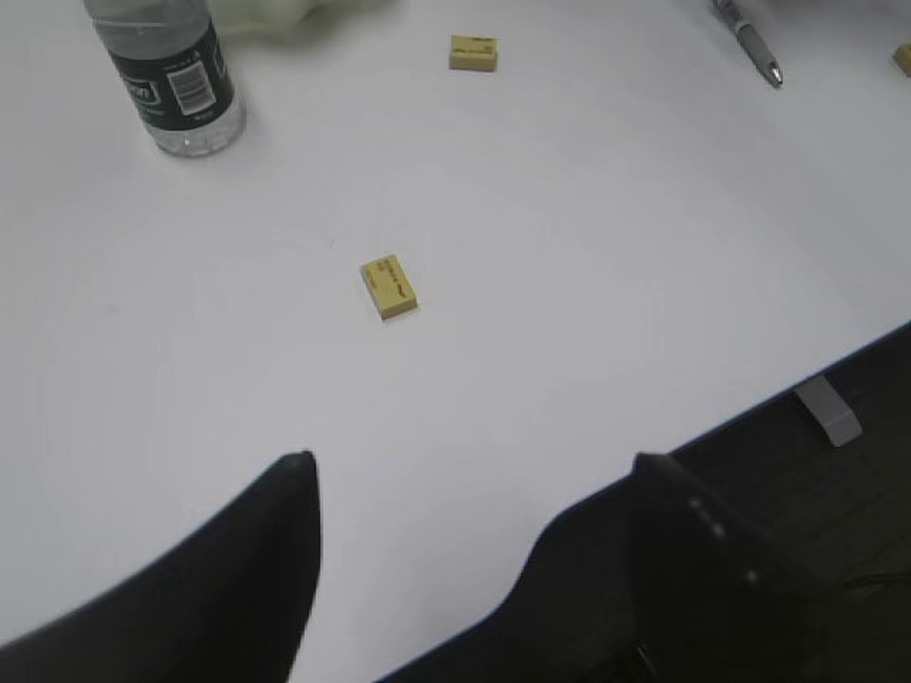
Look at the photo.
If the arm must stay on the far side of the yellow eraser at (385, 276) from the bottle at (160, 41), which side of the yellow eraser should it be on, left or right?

right

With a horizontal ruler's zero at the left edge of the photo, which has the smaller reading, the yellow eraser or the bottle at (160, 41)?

the bottle

